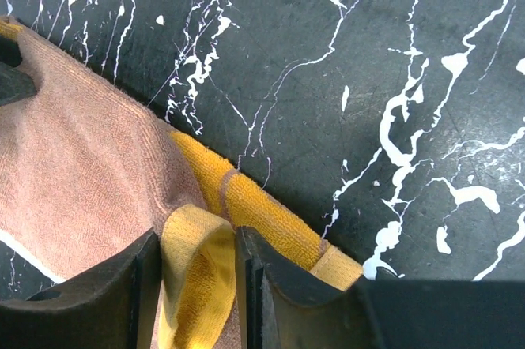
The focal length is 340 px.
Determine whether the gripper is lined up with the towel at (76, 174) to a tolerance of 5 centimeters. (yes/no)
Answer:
no
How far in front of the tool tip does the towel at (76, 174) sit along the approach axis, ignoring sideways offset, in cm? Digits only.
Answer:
5.3
